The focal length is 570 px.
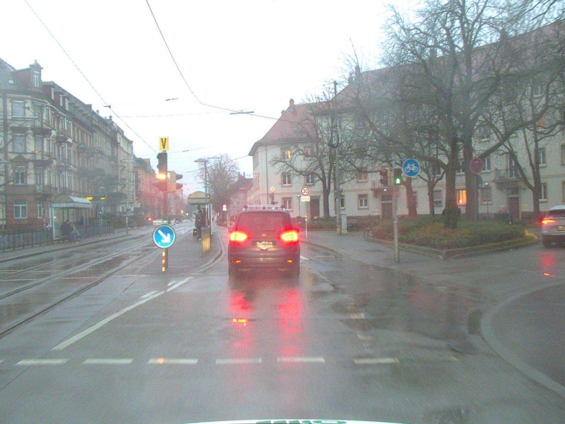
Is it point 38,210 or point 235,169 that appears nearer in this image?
point 235,169

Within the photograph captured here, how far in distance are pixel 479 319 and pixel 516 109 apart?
18.5 metres

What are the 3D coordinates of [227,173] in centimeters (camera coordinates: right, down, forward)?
(-159, -106, 1636)

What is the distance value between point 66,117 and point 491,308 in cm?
7822

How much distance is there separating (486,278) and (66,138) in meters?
70.8

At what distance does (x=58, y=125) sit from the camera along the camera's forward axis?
74.9m

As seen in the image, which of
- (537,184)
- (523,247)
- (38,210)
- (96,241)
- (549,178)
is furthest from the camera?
(38,210)

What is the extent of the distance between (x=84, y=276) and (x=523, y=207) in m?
47.8

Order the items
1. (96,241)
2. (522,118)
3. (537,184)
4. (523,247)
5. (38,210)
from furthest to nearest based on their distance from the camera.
1. (38,210)
2. (537,184)
3. (522,118)
4. (523,247)
5. (96,241)

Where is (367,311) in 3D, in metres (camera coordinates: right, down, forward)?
(1.33, 1.49, 8.97)

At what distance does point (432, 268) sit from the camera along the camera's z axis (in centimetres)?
1574

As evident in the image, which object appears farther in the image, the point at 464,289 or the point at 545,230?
the point at 545,230

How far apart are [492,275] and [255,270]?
217 inches

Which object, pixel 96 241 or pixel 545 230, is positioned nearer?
pixel 96 241

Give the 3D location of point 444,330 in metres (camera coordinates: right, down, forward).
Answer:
(2.12, 1.48, 7.53)

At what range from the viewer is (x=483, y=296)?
34.2 feet

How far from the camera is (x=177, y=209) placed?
16053 mm

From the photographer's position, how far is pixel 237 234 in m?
13.8

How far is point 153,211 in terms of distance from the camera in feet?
52.1

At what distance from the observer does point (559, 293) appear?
10265 millimetres

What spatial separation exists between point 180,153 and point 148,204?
1.93 m

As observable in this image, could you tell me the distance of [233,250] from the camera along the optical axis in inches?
537

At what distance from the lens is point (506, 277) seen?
42.4ft
